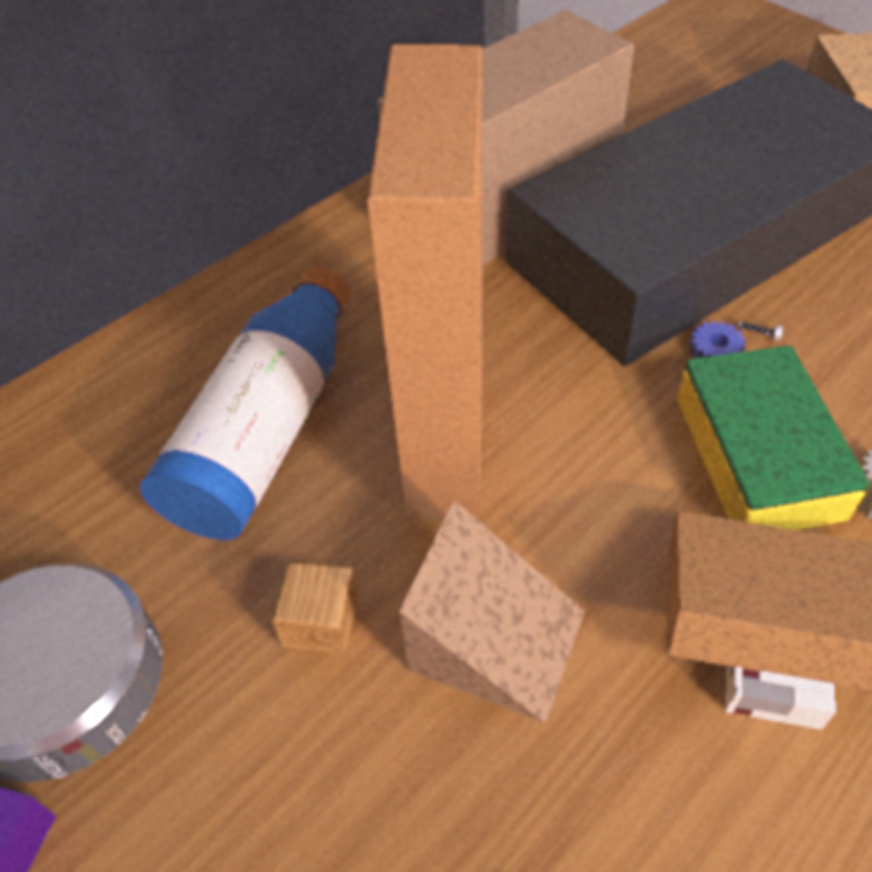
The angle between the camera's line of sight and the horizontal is 53°.
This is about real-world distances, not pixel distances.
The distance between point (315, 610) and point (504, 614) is 81 mm.
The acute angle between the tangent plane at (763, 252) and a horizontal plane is 90°.
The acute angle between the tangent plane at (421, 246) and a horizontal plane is 90°.
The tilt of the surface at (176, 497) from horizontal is 90°.
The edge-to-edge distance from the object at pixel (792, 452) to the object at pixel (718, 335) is 14 mm.
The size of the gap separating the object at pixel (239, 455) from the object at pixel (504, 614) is 96 mm.
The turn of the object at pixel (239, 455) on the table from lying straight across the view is 71°.
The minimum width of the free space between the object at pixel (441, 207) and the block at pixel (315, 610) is 46 mm.
